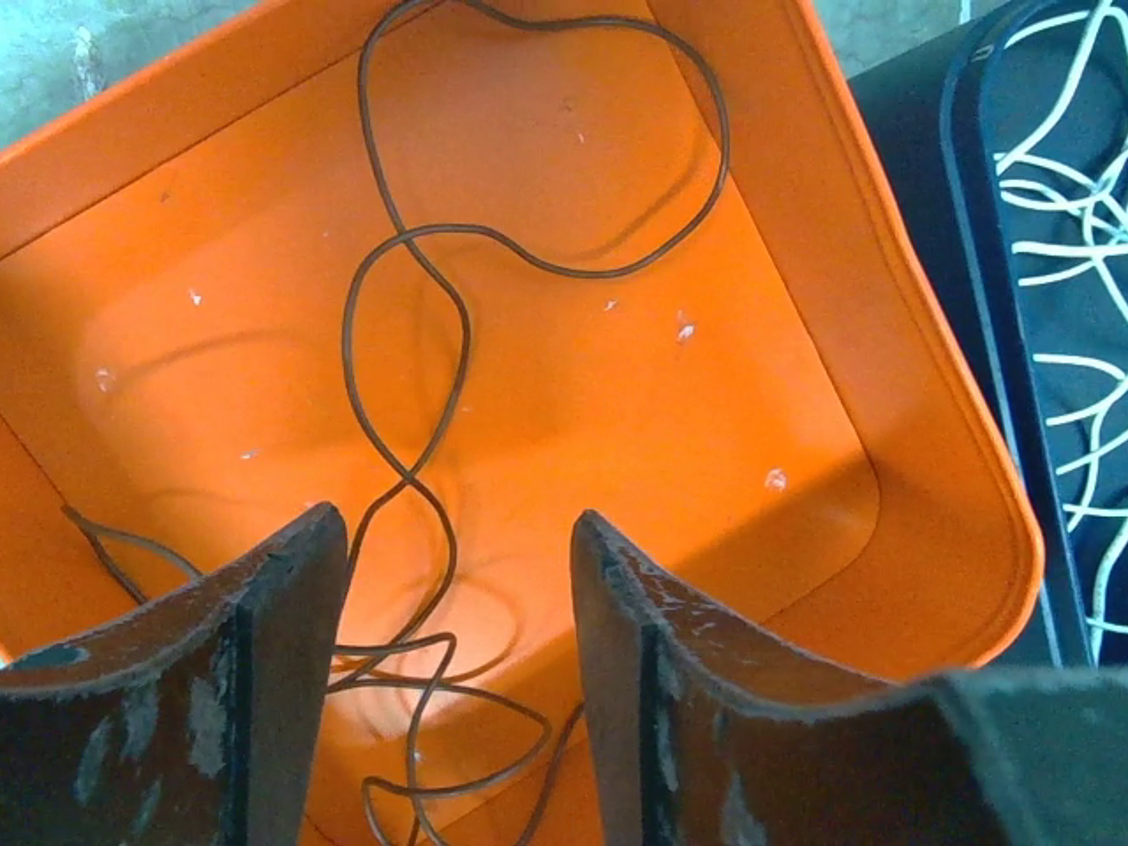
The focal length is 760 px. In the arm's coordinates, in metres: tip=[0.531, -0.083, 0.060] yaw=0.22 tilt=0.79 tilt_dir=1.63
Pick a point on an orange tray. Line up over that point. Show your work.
Orange tray: pixel (67, 335)
Spot straight below the gripper: (436, 475)
Error right in the image ≈ -0.087 m
Error up in the image ≈ 0.035 m
Image right, in the arm's axes = (cos(yaw), sin(yaw)) = (cos(0.22), sin(0.22)) = (0.976, 0.218)
Image up, in the arm's axes = (-sin(yaw), cos(yaw)) = (-0.218, 0.976)
Move = error right × image right + error up × image up = -0.087 × (0.976, 0.218) + 0.035 × (-0.218, 0.976) = (-0.093, 0.015) m
Target = tip + move = (0.531, -0.083) + (-0.093, 0.015) = (0.438, -0.068) m
Distance to move = √((-0.093)² + 0.015²) = 0.094 m
Lined up before moving (within 0.02 m)? 0.094 ≥ 0.02, so no
